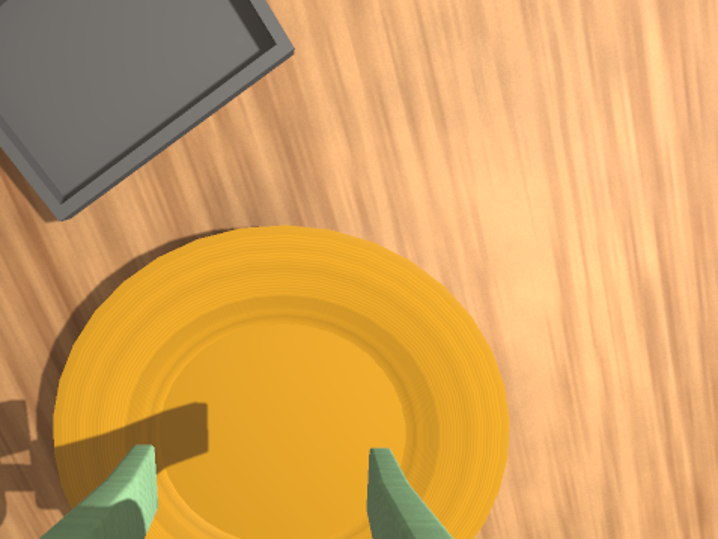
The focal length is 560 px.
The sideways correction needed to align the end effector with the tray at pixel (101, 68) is 2.4 in to the left.
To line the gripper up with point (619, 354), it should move 5.8 in to the right and 0.4 in up.
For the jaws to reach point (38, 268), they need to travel 3.7 in to the left, 1.9 in up and 3.1 in forward.
